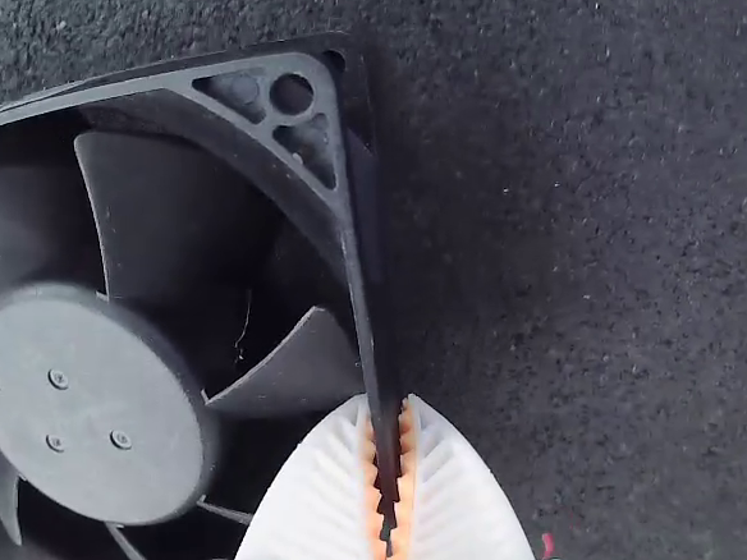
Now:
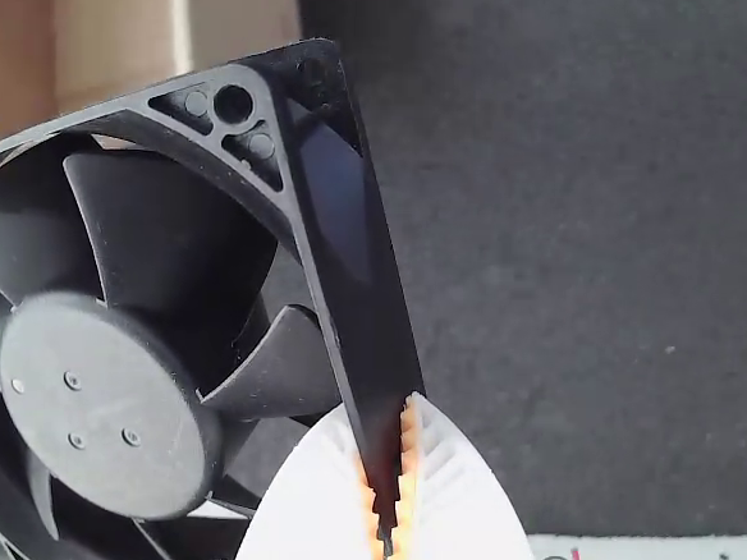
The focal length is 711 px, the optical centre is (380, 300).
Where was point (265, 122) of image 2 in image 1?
moved
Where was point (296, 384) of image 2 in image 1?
moved
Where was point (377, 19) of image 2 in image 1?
out of view
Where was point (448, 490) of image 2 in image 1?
moved
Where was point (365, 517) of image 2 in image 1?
moved
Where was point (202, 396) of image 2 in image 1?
moved
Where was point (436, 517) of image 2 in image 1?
moved
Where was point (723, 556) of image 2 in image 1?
out of view
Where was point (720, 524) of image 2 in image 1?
out of view
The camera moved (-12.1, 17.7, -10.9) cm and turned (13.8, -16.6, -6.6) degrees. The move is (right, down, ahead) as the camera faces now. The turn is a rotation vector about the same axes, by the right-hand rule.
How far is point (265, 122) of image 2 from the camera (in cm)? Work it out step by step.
Same point in image 1: it moved, so can't triangulate
Estimated depth ≈ 10.3 cm
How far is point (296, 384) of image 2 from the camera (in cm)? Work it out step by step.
Same point in image 1: it moved, so can't triangulate
Estimated depth ≈ 13.2 cm
